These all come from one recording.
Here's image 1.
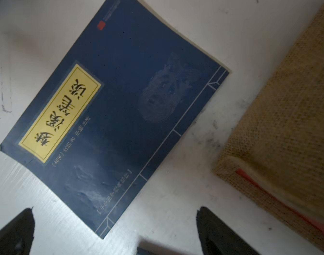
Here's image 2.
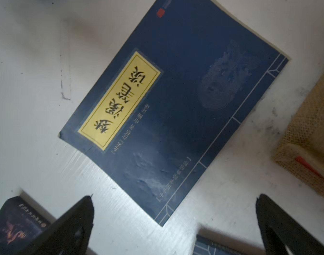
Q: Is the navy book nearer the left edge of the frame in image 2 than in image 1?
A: No.
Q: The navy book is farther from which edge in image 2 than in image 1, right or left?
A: Left.
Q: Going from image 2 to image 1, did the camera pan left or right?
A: Right.
